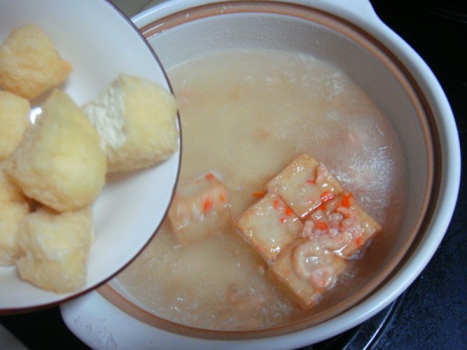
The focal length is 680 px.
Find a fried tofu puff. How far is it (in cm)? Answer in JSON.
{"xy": [60, 158], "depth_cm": 23.3}
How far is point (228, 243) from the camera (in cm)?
30.7
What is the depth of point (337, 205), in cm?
30.0
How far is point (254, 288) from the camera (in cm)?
29.6
